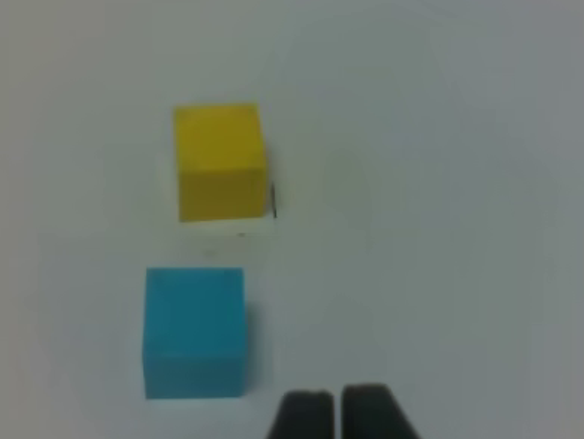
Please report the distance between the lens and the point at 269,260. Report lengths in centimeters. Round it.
42
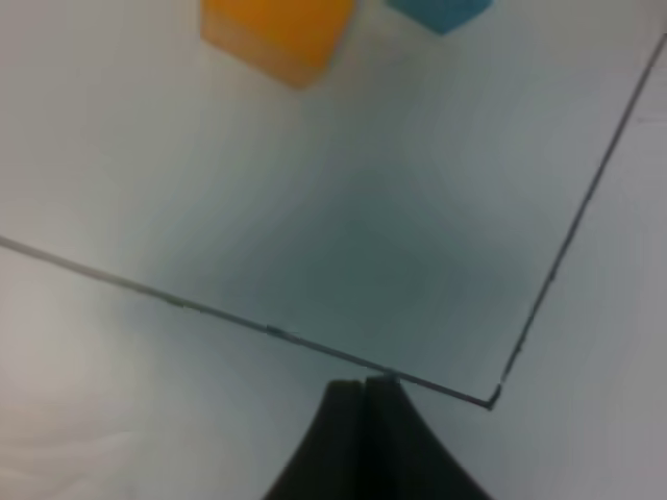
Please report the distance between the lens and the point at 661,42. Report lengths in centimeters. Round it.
25
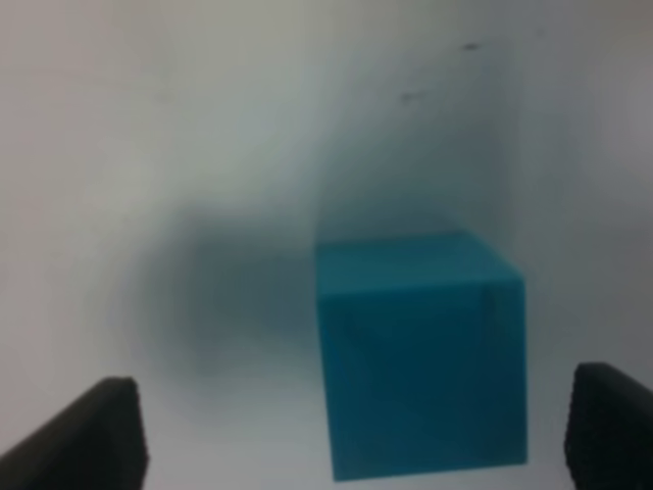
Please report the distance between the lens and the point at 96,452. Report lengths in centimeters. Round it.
9
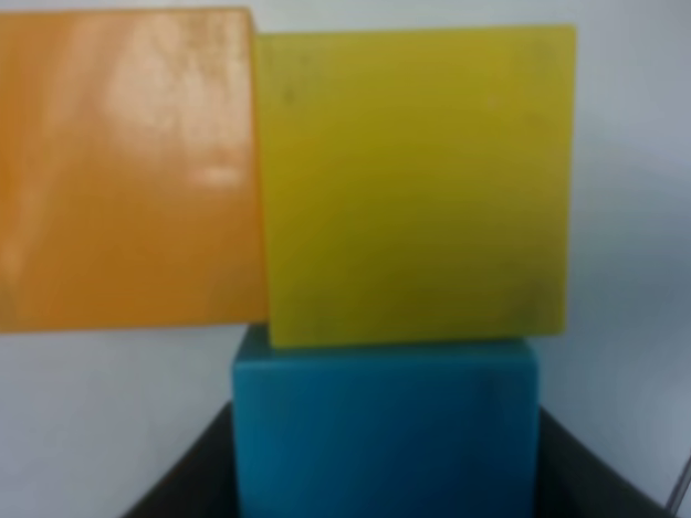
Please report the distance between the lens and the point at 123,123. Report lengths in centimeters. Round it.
8
